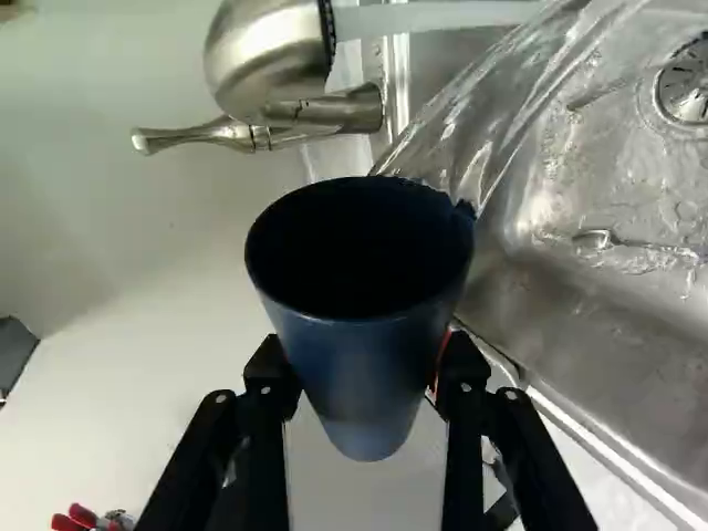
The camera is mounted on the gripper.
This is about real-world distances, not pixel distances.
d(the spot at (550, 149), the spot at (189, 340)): 649 millimeters
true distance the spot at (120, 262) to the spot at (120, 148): 152 millimeters
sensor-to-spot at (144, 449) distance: 507 millimeters
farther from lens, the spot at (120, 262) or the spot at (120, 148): the spot at (120, 262)
